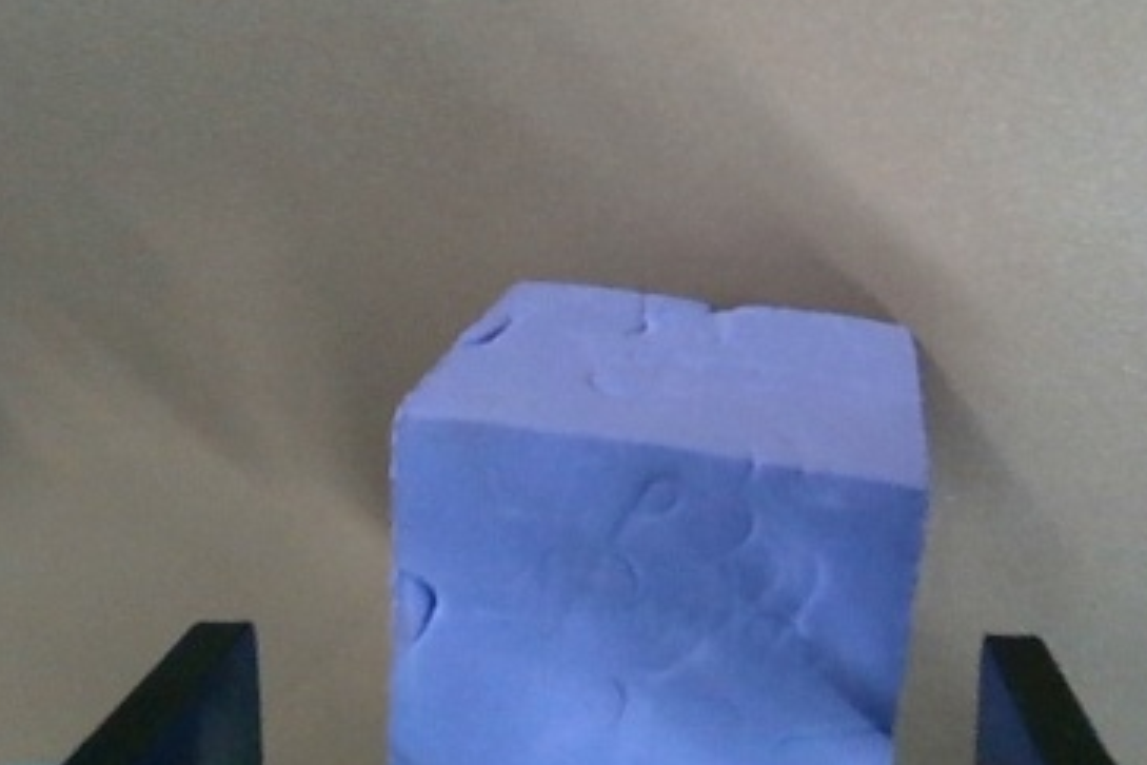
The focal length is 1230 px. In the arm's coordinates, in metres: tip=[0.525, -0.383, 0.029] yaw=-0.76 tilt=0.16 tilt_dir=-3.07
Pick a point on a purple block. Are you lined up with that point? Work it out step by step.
Purple block: pixel (655, 614)
Going straight down, the gripper lands at: (621, 694)
Error right in the image ≈ 0.008 m
Error up in the image ≈ 0.026 m
Image right, in the arm's axes = (cos(yaw), sin(yaw)) = (cos(-0.76), sin(-0.76)) = (0.725, -0.689)
Image up, in the arm's axes = (-sin(yaw), cos(yaw)) = (0.689, 0.725)
Move = error right × image right + error up × image up = 0.008 × (0.725, -0.689) + 0.026 × (0.689, 0.725) = (0.024, 0.013) m
Goal = tip + move = (0.525, -0.383) + (0.024, 0.013) = (0.549, -0.370) m
Length of the move = √(0.024² + 0.013²) = 0.027 m
Lined up (within 0.02 m)? 0.027 ≥ 0.02, so no
